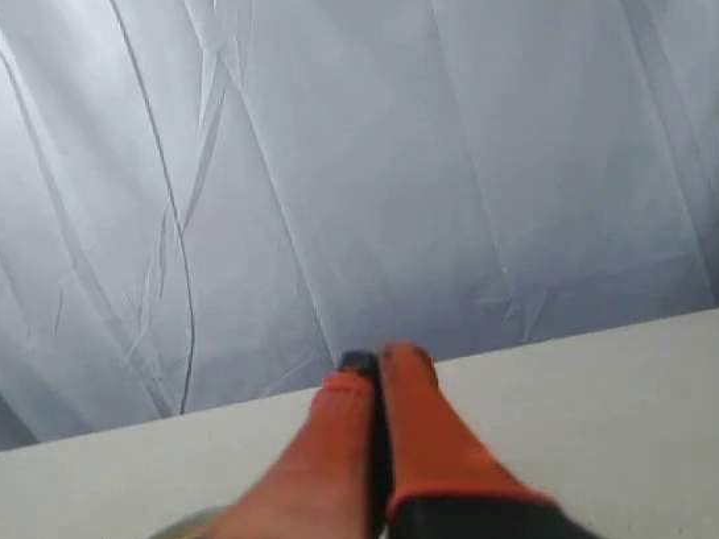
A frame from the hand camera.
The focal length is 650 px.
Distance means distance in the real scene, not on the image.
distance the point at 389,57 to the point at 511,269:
29 cm.
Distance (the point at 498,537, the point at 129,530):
60 cm.
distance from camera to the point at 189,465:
67 cm.
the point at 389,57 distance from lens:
73 cm.
